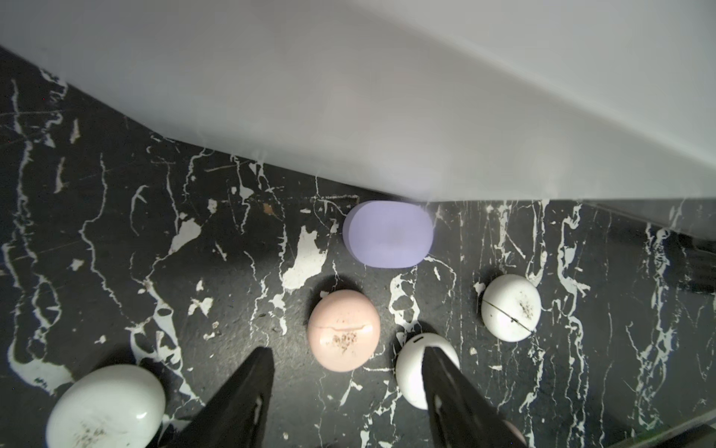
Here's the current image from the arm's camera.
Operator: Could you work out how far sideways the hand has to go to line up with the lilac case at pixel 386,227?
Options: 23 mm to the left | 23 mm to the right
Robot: 23 mm to the right
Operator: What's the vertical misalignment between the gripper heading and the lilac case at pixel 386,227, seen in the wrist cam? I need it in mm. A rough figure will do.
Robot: 13 mm up.
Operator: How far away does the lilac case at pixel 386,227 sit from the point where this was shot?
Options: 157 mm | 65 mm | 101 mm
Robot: 157 mm
